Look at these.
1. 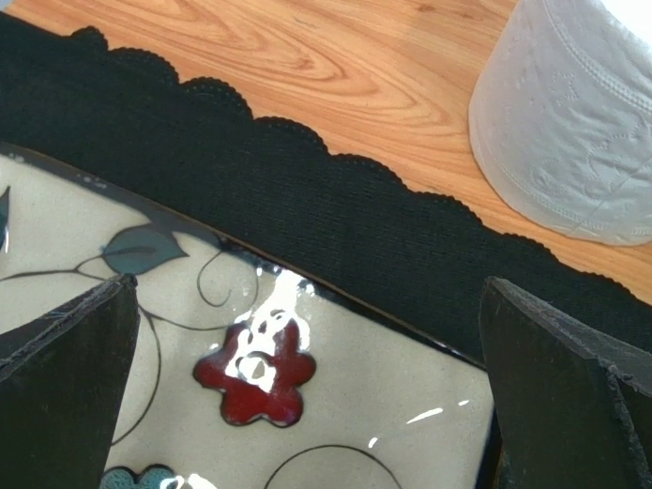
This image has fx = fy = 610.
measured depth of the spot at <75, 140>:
0.238 metres
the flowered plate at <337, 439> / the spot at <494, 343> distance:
0.079 metres
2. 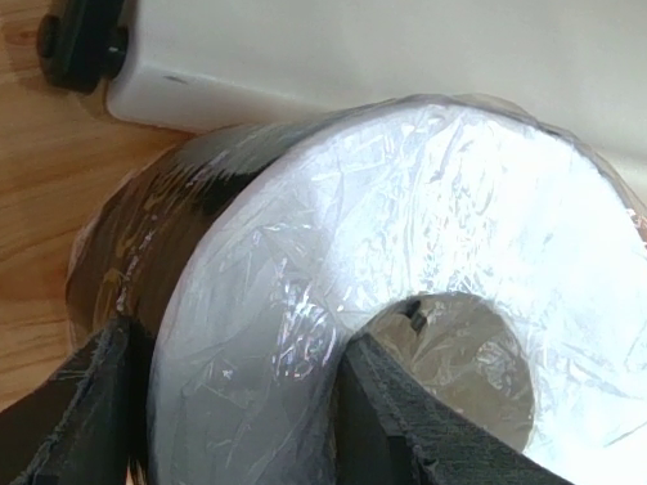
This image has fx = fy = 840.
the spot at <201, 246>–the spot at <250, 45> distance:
0.126 metres
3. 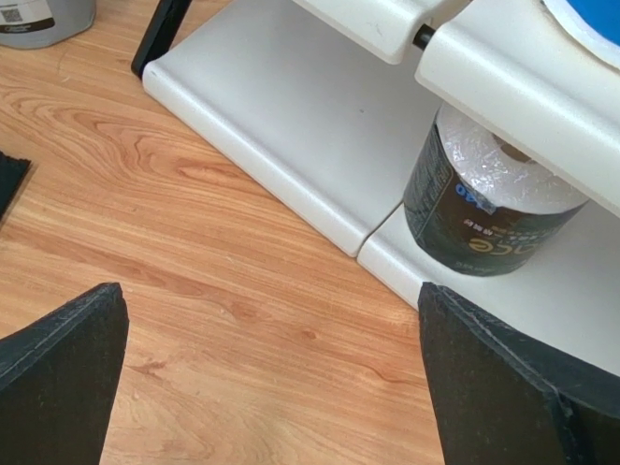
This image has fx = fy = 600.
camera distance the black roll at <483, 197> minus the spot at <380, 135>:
-0.132 metres
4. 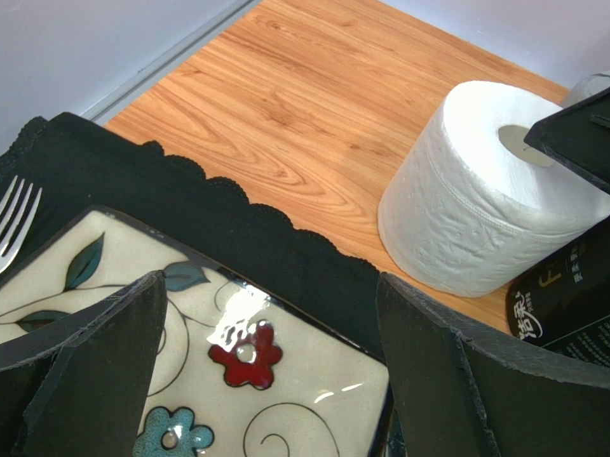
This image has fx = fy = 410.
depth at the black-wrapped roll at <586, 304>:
0.247 metres
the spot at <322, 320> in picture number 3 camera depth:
0.427 metres
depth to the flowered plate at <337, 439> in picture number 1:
0.199 metres
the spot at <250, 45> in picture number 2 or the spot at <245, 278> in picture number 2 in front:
The spot at <245, 278> in picture number 2
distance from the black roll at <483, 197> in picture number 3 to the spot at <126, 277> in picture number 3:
0.254 metres
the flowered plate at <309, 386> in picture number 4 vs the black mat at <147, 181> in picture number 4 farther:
The black mat
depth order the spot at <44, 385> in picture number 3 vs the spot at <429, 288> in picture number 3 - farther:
The spot at <429, 288> in picture number 3
